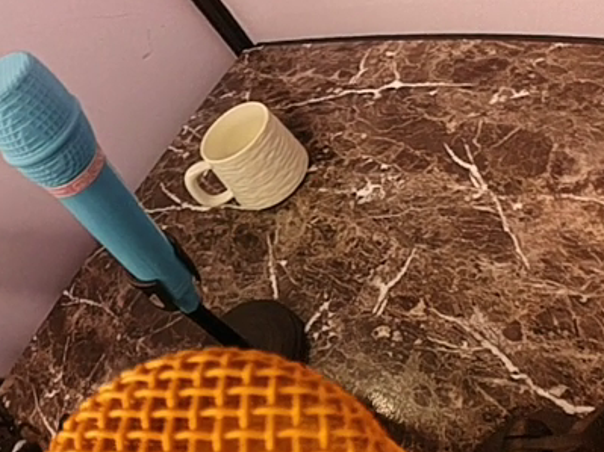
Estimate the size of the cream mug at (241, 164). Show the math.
Actual size ≈ 11.9 cm
Edges: (207, 130), (279, 201)
Size in pixels = √((279 - 207)² + (201 - 130)²) = 101 px
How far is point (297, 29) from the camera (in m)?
0.81
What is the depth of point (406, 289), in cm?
42.8
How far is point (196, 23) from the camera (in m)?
0.87
